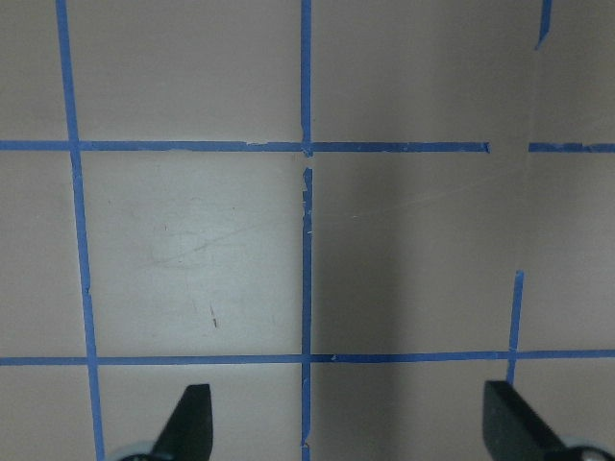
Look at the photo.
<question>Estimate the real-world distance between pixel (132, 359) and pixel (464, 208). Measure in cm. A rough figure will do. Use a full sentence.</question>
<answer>In the real scene, pixel (132, 359) and pixel (464, 208) are separated by 40 centimetres, point to point.</answer>
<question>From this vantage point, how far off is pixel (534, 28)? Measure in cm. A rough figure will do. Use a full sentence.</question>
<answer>Pixel (534, 28) is at a depth of 45 centimetres.</answer>
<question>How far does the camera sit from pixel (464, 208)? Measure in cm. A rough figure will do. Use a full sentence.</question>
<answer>The distance between the lens and pixel (464, 208) is 48 centimetres.</answer>
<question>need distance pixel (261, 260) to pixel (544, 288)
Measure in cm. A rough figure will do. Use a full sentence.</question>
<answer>The segment joining pixel (261, 260) and pixel (544, 288) has a length of 32 centimetres.</answer>
